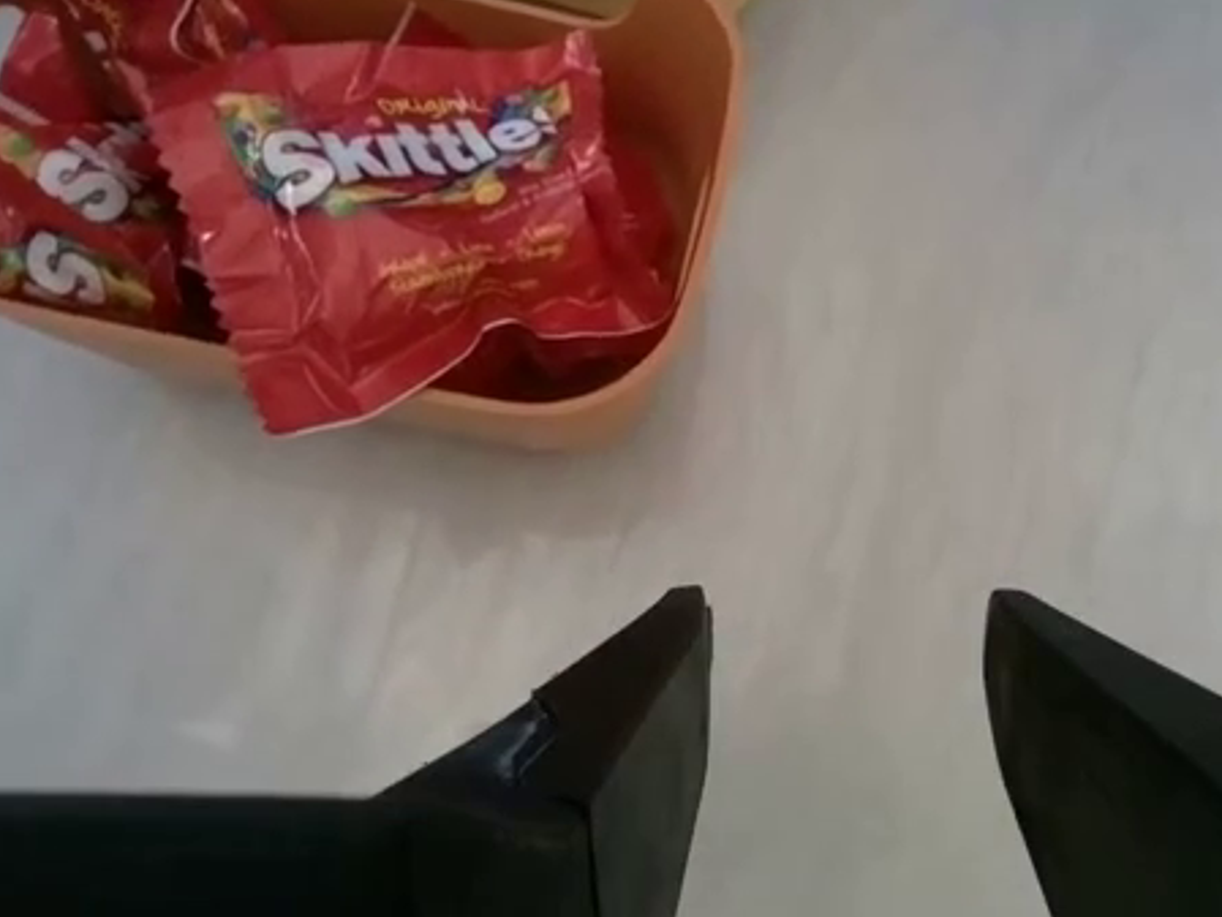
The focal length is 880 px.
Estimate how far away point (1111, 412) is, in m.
0.23
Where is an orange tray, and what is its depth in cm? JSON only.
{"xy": [668, 47], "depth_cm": 19.3}
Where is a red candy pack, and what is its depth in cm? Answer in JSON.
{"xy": [401, 199], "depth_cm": 15.3}
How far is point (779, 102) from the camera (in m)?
0.25
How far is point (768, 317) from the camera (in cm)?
23.0
